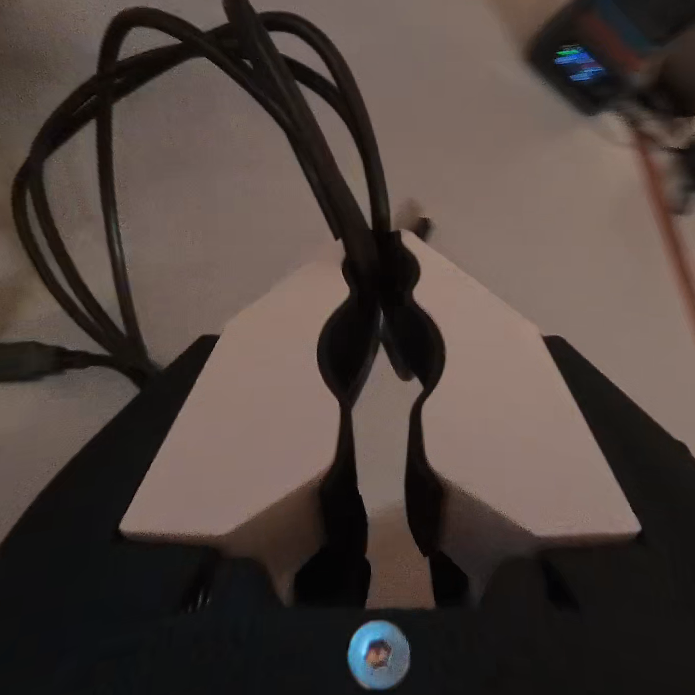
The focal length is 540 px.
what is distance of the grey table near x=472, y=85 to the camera 13.9 in or so.
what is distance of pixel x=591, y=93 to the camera 14.3 in or so.
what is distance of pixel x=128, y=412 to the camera 3.4 in or so.
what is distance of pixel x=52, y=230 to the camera 9.7 in or so.
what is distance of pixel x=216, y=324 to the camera 11.0 in or so.
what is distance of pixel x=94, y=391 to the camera 10.2 in or so.
